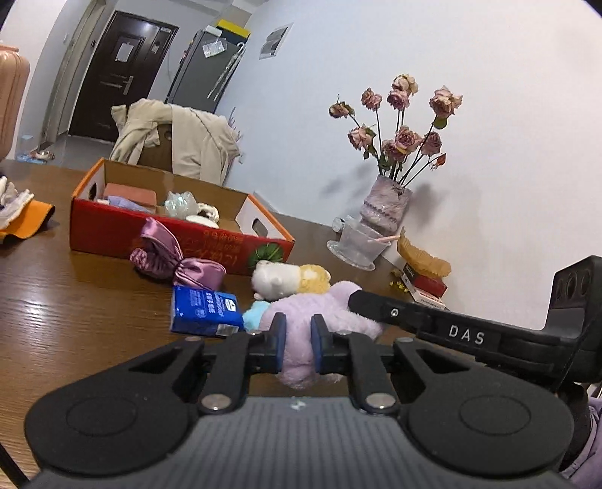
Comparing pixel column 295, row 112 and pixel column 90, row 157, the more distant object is pixel column 90, row 157.
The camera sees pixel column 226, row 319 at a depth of 1 ft.
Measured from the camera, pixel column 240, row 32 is 8 ft away.
